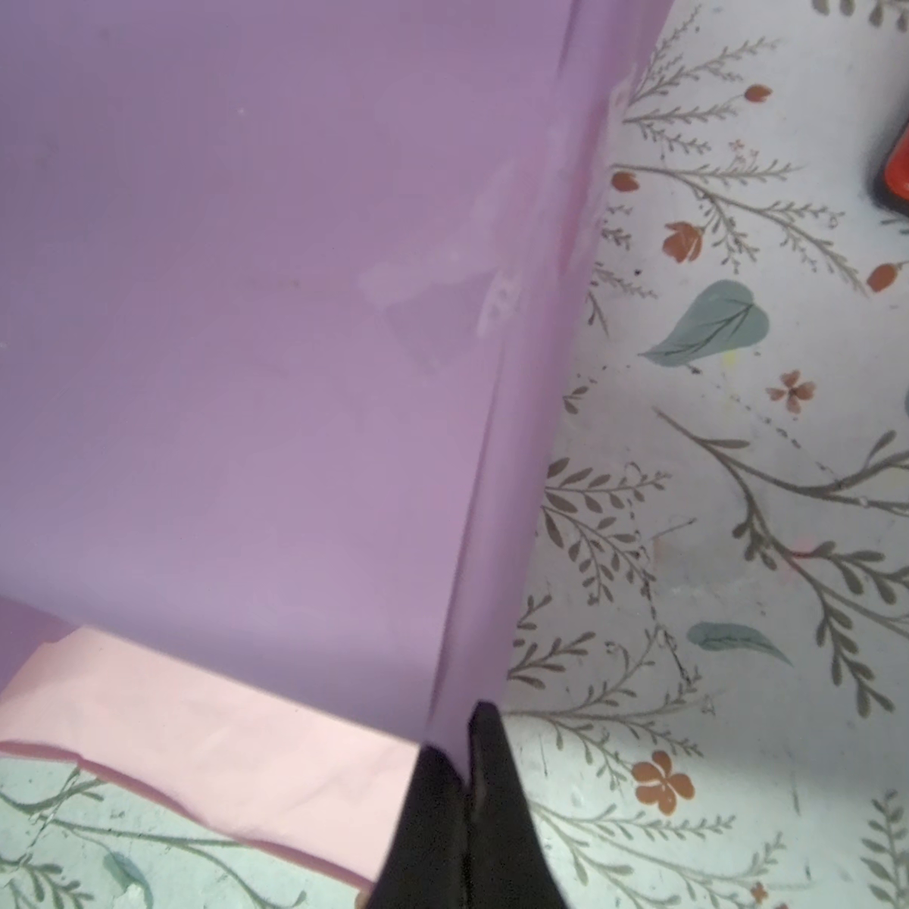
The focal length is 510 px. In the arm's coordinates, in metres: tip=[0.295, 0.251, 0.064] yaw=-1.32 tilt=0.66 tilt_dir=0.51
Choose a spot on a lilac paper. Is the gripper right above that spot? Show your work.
Lilac paper: pixel (210, 282)
Where the gripper would land: (495, 668)
Offset right in the image ≈ -0.035 m
Offset up in the image ≈ 0.072 m
Image right, in the arm's axes = (cos(yaw), sin(yaw)) = (cos(-1.32), sin(-1.32)) = (0.248, -0.969)
Image up, in the arm's axes = (-sin(yaw), cos(yaw)) = (0.969, 0.248)
Move = offset right × image right + offset up × image up = -0.035 × (0.248, -0.969) + 0.072 × (0.969, 0.248) = (0.061, 0.052) m
New position = tip + move = (0.295, 0.251) + (0.061, 0.052) = (0.356, 0.303) m
Distance to move = √(0.061² + 0.052²) = 0.080 m
Lined up (within 0.02 m)? 0.080 ≥ 0.02, so no
